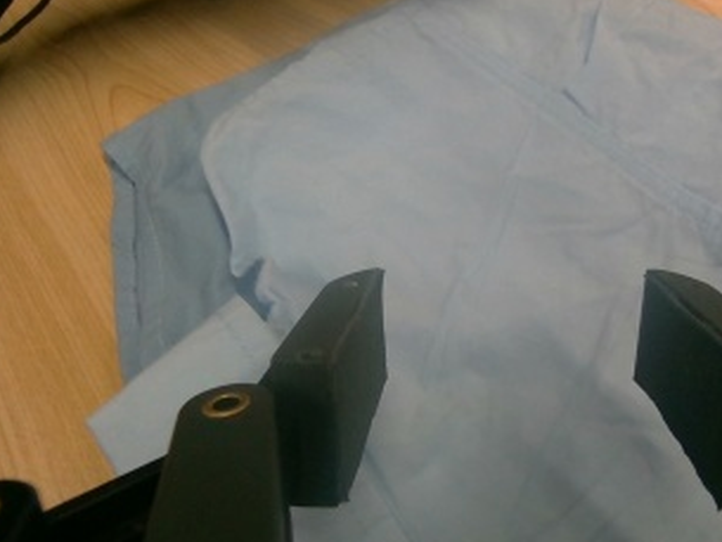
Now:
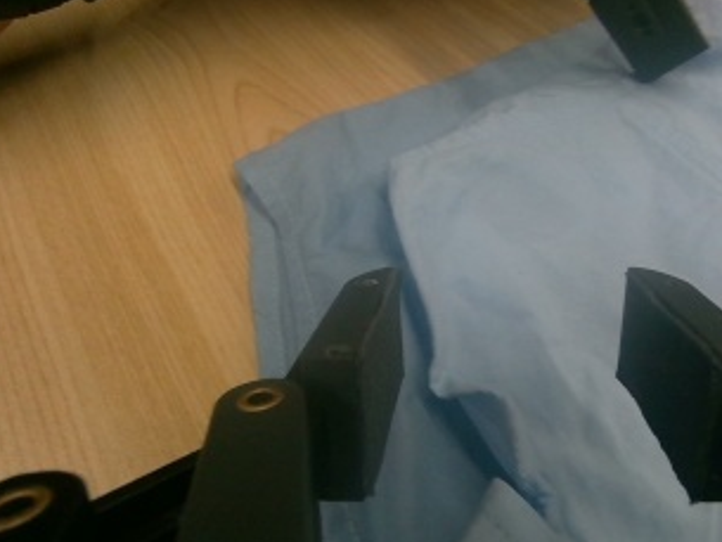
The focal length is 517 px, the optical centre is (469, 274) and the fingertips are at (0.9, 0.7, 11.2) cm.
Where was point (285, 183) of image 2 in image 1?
[138, 150]
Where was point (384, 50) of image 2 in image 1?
[237, 43]
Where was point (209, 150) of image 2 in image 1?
[86, 139]
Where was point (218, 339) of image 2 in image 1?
[85, 269]
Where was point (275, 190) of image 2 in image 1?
[130, 156]
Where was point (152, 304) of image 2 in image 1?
[34, 253]
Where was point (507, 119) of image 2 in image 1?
[303, 65]
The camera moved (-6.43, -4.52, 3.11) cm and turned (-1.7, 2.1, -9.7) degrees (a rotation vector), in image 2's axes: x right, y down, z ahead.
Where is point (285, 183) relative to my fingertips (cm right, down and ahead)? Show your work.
In image 1: (138, 150)
Lens distortion: small
Corrected for the turn = (138, 150) rotated by (1.7, -2.1, 9.7) degrees = (136, 73)
Parallax in x = 136 - 285 = -149 px
Pixels from centre = 136 - 469 = -333 px
Depth = (focal length * move right - pixels from centre * move ahead) / parallax = (517 * (-6.43) - (-333) * 3.11) / (-149) = (-3324.31 - (-1035.63)) / (-149) = -2288.68 / (-149) = 15.4 cm
Right of the camera = (x - centre x) * depth / focal length = (285 - 469) * 15.4 / 517 = -5.5 cm
Down from the camera = (y - centre y) * depth / focal length = (183 - 274) * 15.4 / 517 = -2.7 cm
From the fingertips = (right, down, depth) - fingertips = (-5.5, -2.7, 15.4) - (0.9, 0.7, 11.2) = (-6.4, -3.4, 4.2) cm
Between the fingers? no
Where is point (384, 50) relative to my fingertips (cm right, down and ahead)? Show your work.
In image 1: (237, 43)
Lens distortion: small
Corrected for the turn = (237, 43) rotated by (1.7, -2.1, 9.7) degrees = (255, -18)
Parallax in x = 255 - 384 = -129 px
Pixels from centre = 255 - 469 = -214 px
Depth = (focal length * move right - pixels from centre * move ahead) / parallax = (517 * (-6.43) - (-214) * 3.11) / (-129) = (-3324.31 - (-665.54)) / (-129) = -2658.77 / (-129) = 20.6 cm
Right of the camera = (x - centre x) * depth / focal length = (384 - 469) * 20.6 / 517 = -3.4 cm
Down from the camera = (y - centre y) * depth / focal length = (50 - 274) * 20.6 / 517 = -8.9 cm
From the fingertips = (right, down, depth) - fingertips = (-3.4, -8.9, 20.6) - (0.9, 0.7, 11.2) = (-4.3, -9.6, 9.4) cm
Between the fingers? no
